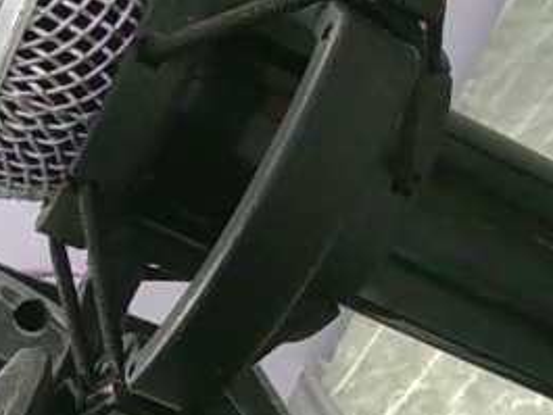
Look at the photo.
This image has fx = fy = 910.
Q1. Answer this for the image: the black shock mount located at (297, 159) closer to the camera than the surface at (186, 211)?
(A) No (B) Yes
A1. B

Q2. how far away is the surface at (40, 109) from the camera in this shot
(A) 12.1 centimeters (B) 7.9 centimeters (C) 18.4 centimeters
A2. A

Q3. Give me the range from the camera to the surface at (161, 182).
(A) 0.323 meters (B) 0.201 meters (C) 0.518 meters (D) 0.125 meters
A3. D

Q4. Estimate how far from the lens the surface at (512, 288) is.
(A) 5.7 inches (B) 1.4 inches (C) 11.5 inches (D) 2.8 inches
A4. A

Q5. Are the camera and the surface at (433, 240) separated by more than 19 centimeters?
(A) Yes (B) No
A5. B

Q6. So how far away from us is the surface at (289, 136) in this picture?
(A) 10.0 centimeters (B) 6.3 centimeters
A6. A

